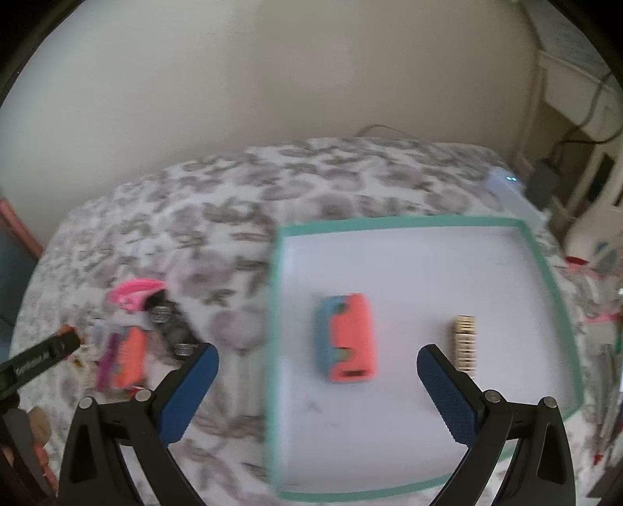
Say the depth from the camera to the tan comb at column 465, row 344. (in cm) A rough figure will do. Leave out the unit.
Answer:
15
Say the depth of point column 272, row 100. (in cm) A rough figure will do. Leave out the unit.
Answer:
34
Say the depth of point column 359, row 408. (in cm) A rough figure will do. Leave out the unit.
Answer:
16
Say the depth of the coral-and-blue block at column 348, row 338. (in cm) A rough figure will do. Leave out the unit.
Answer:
17
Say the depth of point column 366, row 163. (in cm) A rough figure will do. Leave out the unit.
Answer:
32
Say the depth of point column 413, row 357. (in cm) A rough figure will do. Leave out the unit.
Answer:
18
